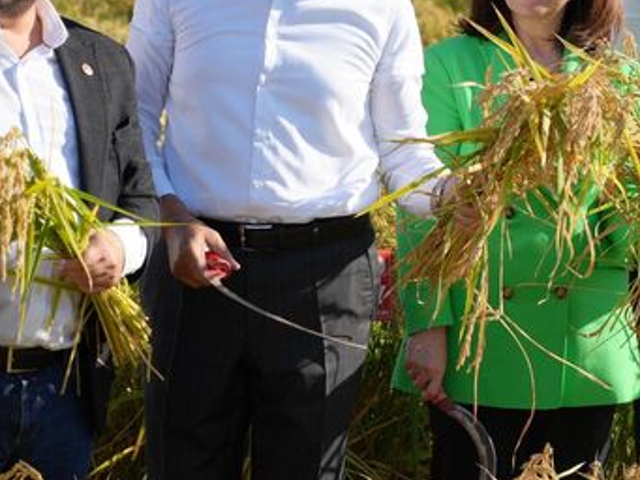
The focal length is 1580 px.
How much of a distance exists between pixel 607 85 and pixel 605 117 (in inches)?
2.3

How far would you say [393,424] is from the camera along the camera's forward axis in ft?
14.1

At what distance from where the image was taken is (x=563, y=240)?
336cm

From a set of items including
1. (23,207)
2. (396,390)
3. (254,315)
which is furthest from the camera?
(396,390)

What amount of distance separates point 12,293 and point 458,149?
102cm

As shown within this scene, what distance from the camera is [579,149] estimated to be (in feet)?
9.21

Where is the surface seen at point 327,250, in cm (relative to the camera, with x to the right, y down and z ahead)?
(2, 2, 327)

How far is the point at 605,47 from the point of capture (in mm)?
3279

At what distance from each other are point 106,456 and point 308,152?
1.30 m

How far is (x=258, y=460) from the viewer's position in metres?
3.36

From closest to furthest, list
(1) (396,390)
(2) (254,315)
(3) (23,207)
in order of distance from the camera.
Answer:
1. (3) (23,207)
2. (2) (254,315)
3. (1) (396,390)

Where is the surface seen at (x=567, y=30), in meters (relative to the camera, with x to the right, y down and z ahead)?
(0.56, -0.48, 3.58)

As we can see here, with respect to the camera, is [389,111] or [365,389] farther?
[365,389]

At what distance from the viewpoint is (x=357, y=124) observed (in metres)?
3.32

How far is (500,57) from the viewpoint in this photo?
3455mm

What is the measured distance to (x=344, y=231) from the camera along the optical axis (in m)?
3.32

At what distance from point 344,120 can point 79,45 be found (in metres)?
0.59

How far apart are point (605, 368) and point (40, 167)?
4.65 ft

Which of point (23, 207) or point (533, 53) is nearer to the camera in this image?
point (23, 207)

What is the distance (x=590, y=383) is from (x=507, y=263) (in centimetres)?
33

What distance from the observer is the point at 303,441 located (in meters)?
3.31

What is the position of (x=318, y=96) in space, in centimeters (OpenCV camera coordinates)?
(0, -29, 325)

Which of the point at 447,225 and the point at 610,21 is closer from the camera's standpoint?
the point at 447,225
